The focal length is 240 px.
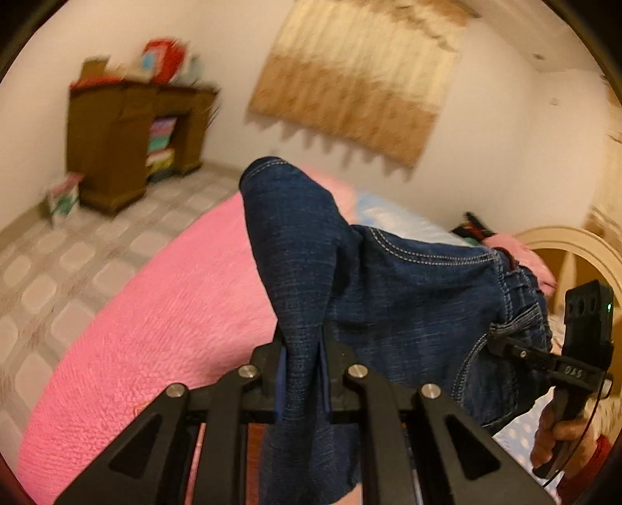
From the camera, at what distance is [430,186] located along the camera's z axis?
6.315ft

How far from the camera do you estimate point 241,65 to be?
1.480 metres

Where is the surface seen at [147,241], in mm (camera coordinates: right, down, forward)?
(-808, -121, 1033)

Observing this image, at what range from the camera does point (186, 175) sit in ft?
5.983

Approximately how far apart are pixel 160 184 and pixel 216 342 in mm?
1799

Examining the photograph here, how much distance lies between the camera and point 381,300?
0.159m

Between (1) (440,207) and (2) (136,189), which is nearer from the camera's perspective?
(2) (136,189)

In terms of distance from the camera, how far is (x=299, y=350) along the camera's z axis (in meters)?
0.095

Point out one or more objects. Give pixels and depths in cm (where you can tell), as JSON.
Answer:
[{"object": "tiled floor", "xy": [58, 252]}, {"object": "brown cabinet", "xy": [116, 147], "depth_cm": 86.3}, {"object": "headboard", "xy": [575, 241]}, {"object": "pink bedspread", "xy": [155, 310], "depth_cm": 25.3}, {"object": "pants", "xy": [389, 295], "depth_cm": 15.9}]

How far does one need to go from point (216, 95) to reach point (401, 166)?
1.778 metres

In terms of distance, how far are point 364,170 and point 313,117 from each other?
649mm

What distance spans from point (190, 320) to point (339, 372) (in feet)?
0.764

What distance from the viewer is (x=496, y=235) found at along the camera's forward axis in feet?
4.244

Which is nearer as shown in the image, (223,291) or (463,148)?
(223,291)

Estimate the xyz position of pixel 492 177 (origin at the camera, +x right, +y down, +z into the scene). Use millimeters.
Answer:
(1908, -881, 1711)

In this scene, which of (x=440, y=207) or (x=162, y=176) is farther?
(x=440, y=207)

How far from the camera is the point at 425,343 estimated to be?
0.523 ft

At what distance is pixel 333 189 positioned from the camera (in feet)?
3.171
